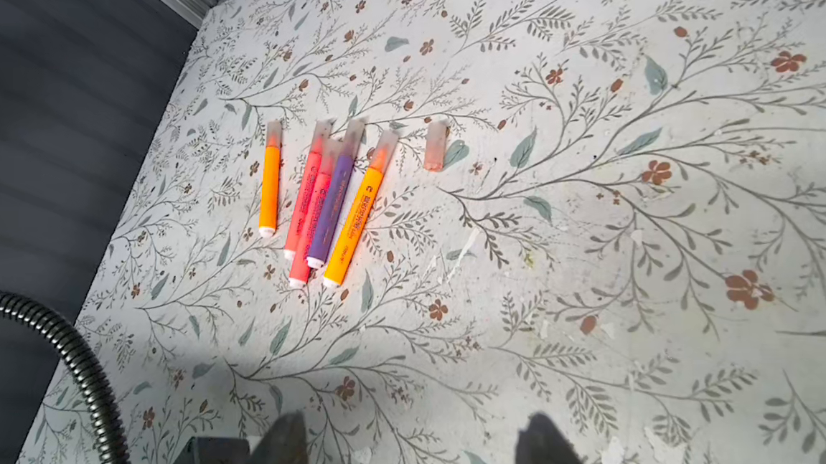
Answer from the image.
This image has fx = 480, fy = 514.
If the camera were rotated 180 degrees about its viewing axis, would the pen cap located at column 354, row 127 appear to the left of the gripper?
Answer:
no
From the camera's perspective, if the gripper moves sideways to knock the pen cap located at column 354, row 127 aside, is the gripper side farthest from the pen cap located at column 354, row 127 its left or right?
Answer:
right
